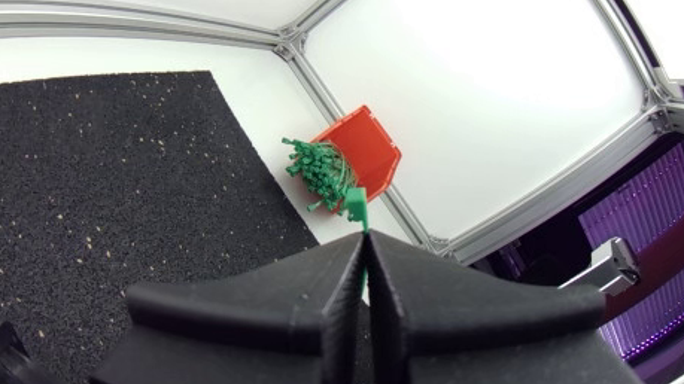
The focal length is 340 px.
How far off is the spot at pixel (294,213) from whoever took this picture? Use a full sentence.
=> The range from the camera to the spot at pixel (294,213) is 52.3 cm.
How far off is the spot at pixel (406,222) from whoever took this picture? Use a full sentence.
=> The range from the camera to the spot at pixel (406,222) is 86.9 cm.
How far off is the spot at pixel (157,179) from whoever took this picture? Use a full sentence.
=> The range from the camera to the spot at pixel (157,179) is 34.5 cm.
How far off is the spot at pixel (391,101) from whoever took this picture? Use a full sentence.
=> The range from the camera to the spot at pixel (391,101) is 80.4 cm.
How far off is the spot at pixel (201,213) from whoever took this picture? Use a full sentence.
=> The range from the camera to the spot at pixel (201,213) is 37.9 cm.
